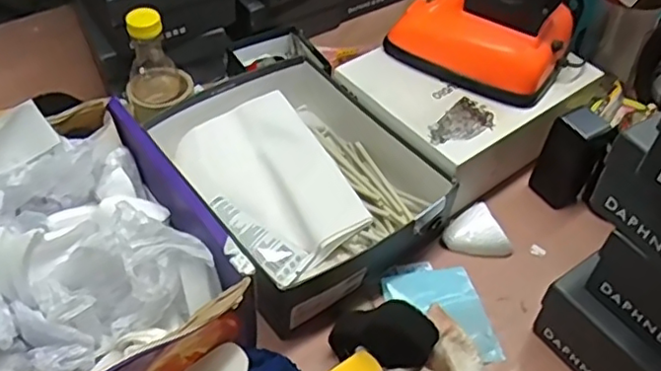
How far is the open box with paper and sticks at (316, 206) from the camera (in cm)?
80.3
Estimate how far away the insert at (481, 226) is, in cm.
79.3
